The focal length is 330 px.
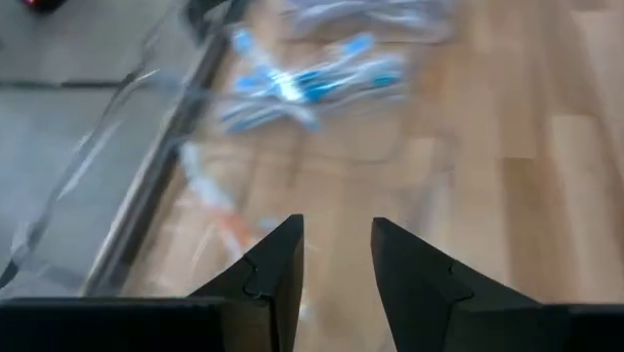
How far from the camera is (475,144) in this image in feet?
0.996

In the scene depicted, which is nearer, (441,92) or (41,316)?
(41,316)

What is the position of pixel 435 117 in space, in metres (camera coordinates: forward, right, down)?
(0.328, 0.122, -0.058)

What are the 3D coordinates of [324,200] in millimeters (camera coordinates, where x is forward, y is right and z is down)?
(306, 11, 23)

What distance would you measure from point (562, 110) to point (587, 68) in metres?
0.061

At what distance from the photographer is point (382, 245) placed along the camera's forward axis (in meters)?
0.092

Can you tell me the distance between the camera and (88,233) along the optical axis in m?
0.319

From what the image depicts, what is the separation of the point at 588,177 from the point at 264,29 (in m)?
0.400

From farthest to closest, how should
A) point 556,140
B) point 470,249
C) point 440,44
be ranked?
1. point 440,44
2. point 556,140
3. point 470,249

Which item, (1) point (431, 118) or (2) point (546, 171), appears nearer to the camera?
(2) point (546, 171)

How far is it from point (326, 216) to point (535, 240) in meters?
0.164

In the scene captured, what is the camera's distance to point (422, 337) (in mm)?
70

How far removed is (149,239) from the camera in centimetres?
32.1

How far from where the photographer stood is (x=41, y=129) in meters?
1.966

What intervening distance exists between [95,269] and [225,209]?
12.6 centimetres

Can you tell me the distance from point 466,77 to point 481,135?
0.252 feet

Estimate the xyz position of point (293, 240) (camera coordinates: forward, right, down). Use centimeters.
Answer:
(8.5, -0.5, 1.7)

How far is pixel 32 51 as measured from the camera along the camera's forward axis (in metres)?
2.475

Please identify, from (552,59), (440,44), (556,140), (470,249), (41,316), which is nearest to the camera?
(41,316)

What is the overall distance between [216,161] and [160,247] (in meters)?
0.102

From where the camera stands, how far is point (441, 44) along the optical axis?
0.378 m

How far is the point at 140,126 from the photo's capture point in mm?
395

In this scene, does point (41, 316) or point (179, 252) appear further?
point (179, 252)
